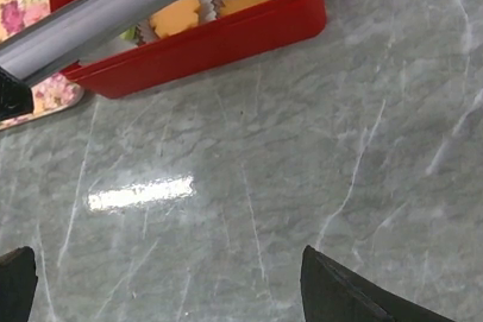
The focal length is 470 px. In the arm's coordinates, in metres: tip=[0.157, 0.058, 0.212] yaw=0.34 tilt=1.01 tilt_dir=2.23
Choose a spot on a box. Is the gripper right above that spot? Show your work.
Box: at (231, 35)
Going straight down, the gripper lands at: (305, 244)
Error right in the image ~ -0.040 m
Error up in the image ~ 0.146 m
Image right, in the arm's axes = (cos(yaw), sin(yaw)) = (cos(0.34), sin(0.34)) = (0.943, 0.333)
Image up, in the arm's axes = (-sin(yaw), cos(yaw)) = (-0.333, 0.943)
Move = error right * image right + error up * image up = -0.040 * (0.943, 0.333) + 0.146 * (-0.333, 0.943) = (-0.086, 0.124) m
New position = tip + move = (0.157, 0.058) + (-0.086, 0.124) = (0.071, 0.182) m
Distance to move = sqrt((-0.086)**2 + 0.124**2) = 0.151 m
Lined up (within 0.02 m)? 0.151 >= 0.02, so no
